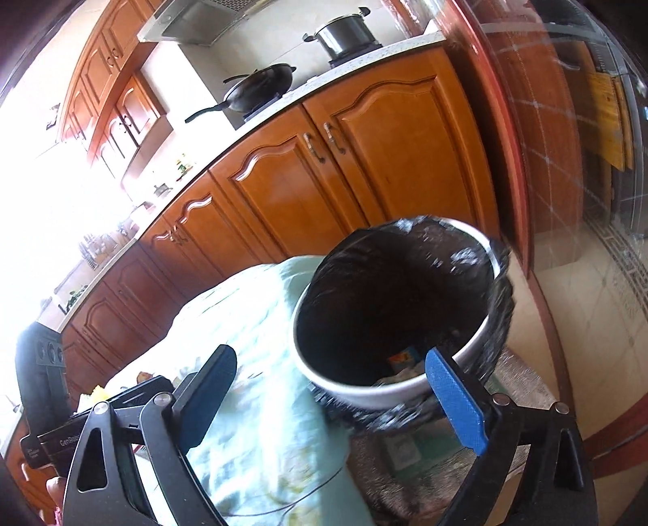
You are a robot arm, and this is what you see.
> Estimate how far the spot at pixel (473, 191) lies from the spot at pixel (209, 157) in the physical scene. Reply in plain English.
The real-world distance between the spot at pixel (209, 157) and the spot at pixel (473, 191) is approximately 93.3 centimeters.
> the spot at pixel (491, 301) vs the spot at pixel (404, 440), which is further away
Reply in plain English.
Comparing how far the spot at pixel (491, 301) and the spot at pixel (404, 440) are from the camera, the farther is the spot at pixel (404, 440).
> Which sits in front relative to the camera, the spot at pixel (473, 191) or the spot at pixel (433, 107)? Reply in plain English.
Measured from the camera, the closer of the spot at pixel (473, 191) and the spot at pixel (433, 107) is the spot at pixel (433, 107).
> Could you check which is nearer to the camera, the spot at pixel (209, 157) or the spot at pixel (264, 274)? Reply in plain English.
When the spot at pixel (209, 157) and the spot at pixel (264, 274) are compared by distance to the camera, the closer is the spot at pixel (264, 274).
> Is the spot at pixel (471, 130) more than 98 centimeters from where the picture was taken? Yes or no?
no
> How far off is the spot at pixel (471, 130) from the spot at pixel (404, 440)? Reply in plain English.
From the spot at pixel (404, 440) to the spot at pixel (471, 130) it is 76.7 centimeters.
